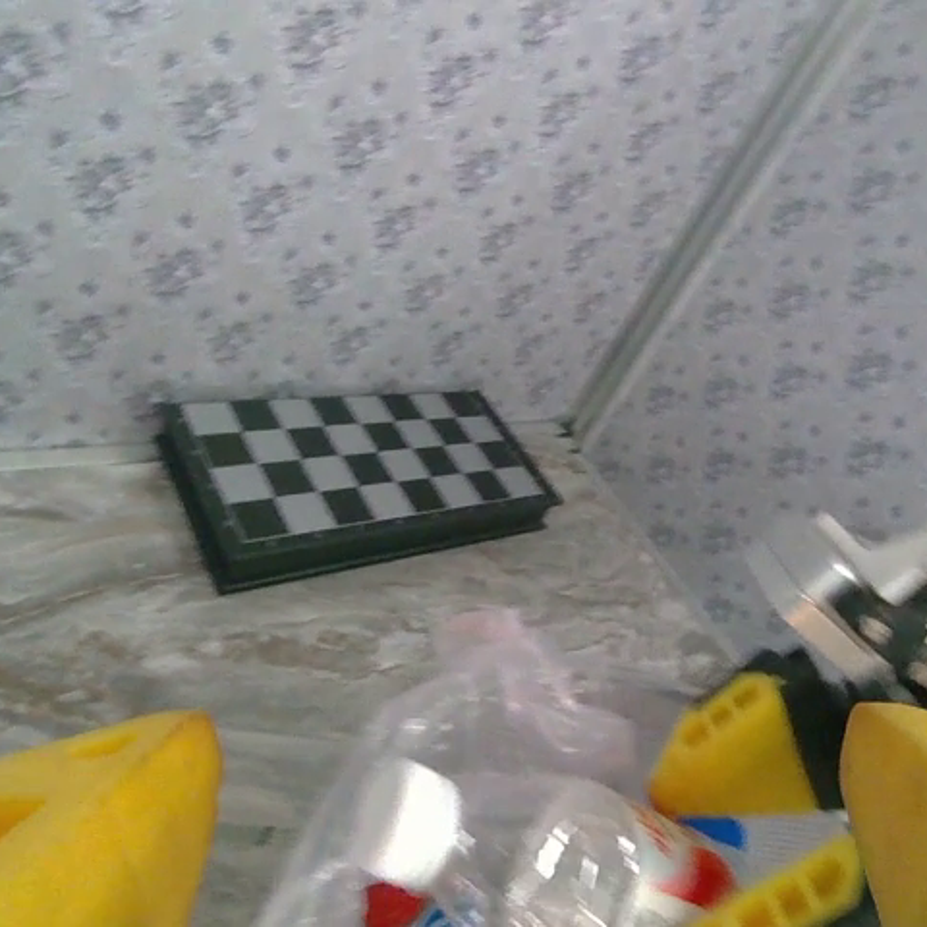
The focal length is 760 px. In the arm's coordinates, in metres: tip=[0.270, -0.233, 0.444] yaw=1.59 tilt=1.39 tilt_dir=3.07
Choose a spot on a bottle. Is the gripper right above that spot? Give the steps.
Bottle: pixel (595, 858)
Going straight down, the gripper lands: below the picture
Gap right in the picture ~ 0.084 m
Gap up in the picture ~ 0.058 m
Picture right, in the arm's axes = (cos(yaw), sin(yaw)) = (cos(1.59), sin(1.59)) = (-0.019, 1.000)
Picture up, in the arm's axes = (-sin(yaw), cos(yaw)) = (-1.000, -0.019)
Move = gap right * picture right + gap up * picture up = 0.084 * (-0.019, 1.000) + 0.058 * (-1.000, -0.019) = (-0.060, 0.083) m
Goal = tip + move = (0.270, -0.233) + (-0.060, 0.083) = (0.210, -0.150) m
Length of the move = sqrt((-0.060)**2 + 0.083**2) = 0.102 m
Lined up (within 0.02 m)? 0.102 >= 0.02, so no
